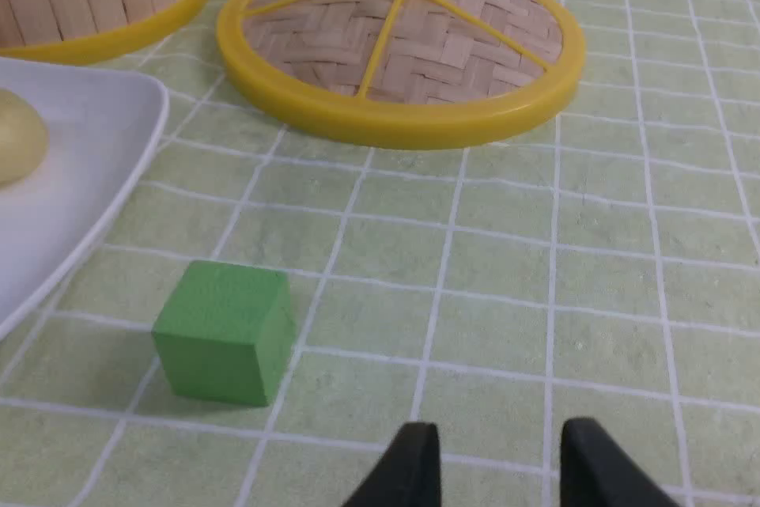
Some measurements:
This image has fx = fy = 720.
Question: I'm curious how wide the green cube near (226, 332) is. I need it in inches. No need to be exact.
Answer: ~2 in

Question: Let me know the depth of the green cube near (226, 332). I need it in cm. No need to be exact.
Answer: ~23 cm

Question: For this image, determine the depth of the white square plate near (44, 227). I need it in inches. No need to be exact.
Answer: ~12 in

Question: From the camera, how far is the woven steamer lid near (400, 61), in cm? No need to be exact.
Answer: ~39 cm

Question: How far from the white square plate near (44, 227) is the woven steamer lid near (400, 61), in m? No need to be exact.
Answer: ~0.19 m

